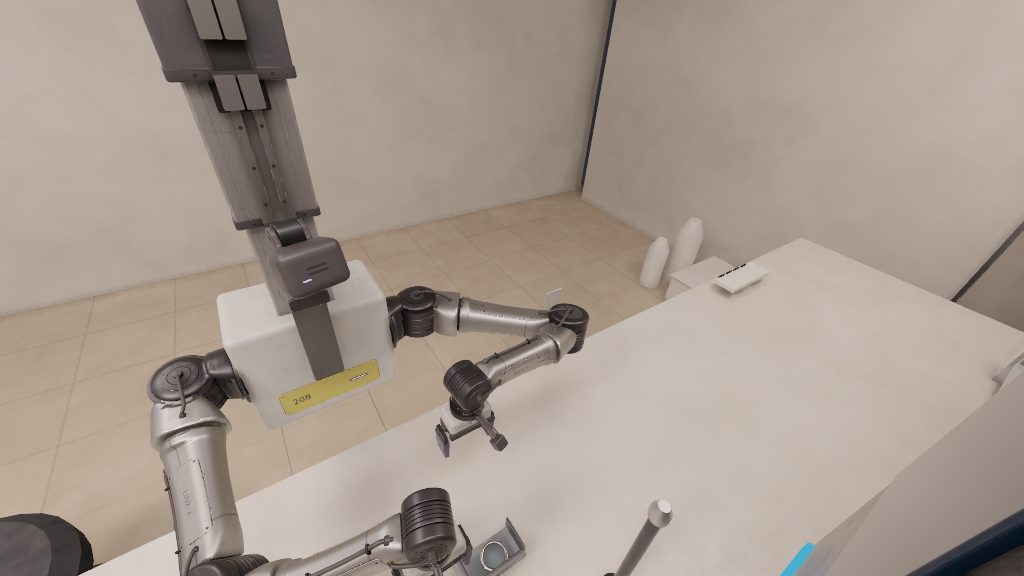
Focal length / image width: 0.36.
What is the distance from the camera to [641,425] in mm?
1199

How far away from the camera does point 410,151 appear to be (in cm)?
349.2

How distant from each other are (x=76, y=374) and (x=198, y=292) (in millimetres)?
808

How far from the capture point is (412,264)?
131.77 inches

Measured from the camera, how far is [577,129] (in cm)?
442.3

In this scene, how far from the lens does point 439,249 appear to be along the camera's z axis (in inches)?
140.50

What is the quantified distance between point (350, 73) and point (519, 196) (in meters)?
2.08

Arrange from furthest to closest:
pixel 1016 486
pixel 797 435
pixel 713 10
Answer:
pixel 713 10, pixel 797 435, pixel 1016 486

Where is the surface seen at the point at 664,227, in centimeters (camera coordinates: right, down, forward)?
(148.0, -58.7, 383.3)

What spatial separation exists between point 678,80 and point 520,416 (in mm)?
3284

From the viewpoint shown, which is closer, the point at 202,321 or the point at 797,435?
the point at 797,435

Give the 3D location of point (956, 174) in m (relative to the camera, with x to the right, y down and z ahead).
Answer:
(2.429, -0.620, 2.159)

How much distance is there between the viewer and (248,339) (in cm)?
73.1

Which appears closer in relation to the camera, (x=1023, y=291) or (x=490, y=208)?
(x=1023, y=291)

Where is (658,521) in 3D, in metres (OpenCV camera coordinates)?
(0.235, 0.374, 0.633)

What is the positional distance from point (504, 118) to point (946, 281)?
343.0 cm

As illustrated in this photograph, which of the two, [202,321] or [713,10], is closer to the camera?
[202,321]

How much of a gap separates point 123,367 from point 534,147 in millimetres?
3717

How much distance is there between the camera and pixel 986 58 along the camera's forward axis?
196.5 centimetres

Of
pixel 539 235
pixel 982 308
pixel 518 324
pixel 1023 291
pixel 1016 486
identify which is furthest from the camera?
pixel 539 235

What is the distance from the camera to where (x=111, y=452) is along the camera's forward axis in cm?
189.3

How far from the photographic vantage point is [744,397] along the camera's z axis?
1.31 m

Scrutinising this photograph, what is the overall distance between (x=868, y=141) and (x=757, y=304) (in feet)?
5.31
